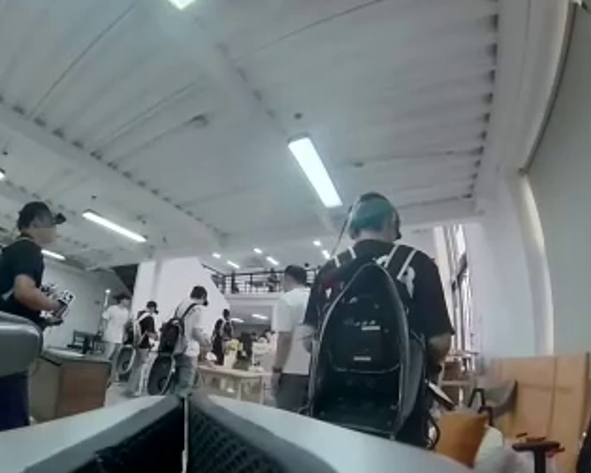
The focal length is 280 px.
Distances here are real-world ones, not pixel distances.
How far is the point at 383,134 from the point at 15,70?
359.2 cm

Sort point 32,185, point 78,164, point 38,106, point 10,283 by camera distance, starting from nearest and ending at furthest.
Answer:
point 10,283 < point 38,106 < point 78,164 < point 32,185

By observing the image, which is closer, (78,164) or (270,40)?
(270,40)

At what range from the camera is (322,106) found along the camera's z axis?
2573 millimetres

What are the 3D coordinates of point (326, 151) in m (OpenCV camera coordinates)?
(0.358, -0.909, 3.166)

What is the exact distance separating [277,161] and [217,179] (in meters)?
0.856

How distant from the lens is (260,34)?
1860 mm

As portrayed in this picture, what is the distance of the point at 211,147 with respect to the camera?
2.986 m

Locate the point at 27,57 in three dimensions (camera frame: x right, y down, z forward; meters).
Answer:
(-2.101, -1.642, 1.463)

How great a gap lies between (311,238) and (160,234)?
106.50 inches

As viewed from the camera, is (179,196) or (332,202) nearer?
(332,202)

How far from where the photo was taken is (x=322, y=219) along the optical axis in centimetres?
426.3

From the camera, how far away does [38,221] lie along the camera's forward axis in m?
1.160

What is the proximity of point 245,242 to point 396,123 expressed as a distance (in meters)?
3.103

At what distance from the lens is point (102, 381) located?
7.384ft

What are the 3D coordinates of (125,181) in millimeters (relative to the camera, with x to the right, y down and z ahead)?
(-2219, -780, 3289)

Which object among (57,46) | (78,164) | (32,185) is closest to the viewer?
(57,46)

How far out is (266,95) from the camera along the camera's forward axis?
2.396 meters

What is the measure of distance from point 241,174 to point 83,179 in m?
2.320

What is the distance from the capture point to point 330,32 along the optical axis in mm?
1905

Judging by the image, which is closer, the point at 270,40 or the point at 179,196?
the point at 270,40

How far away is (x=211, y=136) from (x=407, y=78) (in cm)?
189.1

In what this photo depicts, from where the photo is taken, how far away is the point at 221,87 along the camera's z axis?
2065 mm
